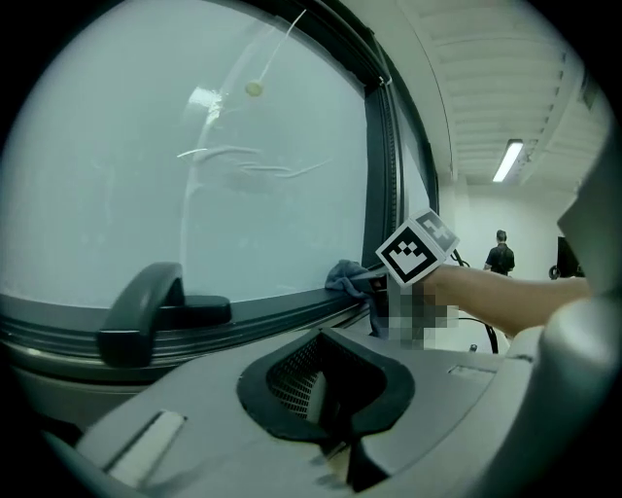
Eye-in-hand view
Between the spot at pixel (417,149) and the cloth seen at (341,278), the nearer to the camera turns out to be the cloth seen at (341,278).
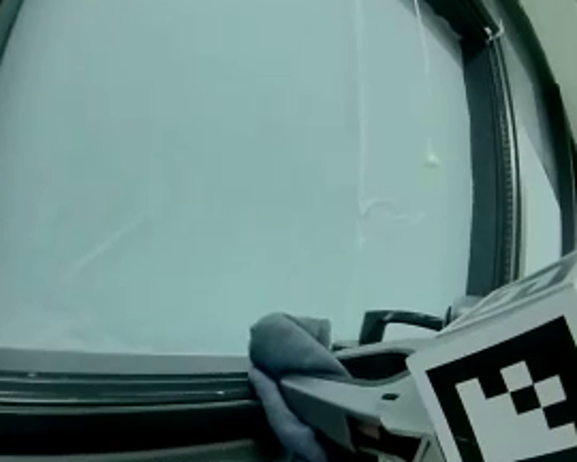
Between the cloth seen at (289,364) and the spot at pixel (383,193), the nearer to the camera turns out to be the cloth seen at (289,364).
